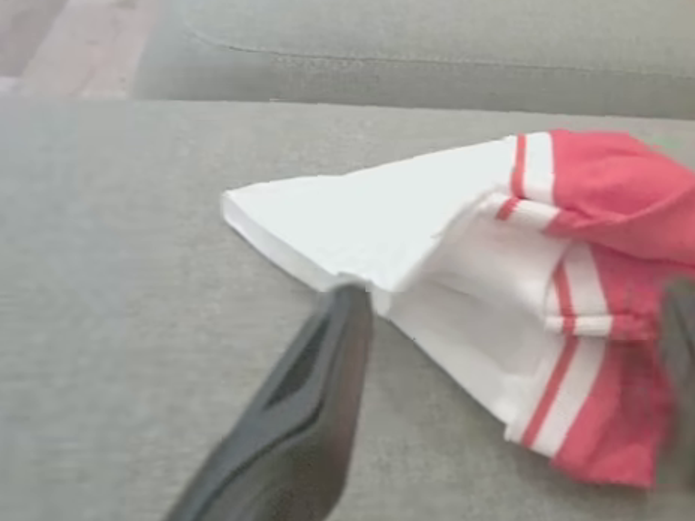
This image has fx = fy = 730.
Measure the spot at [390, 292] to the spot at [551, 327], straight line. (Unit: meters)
0.050 m

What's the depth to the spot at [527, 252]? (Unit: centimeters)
20.6 cm

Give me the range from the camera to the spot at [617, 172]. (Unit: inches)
7.7 in

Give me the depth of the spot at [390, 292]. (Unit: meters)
0.219 m

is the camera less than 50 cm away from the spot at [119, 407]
yep

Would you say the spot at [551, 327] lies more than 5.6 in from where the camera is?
yep

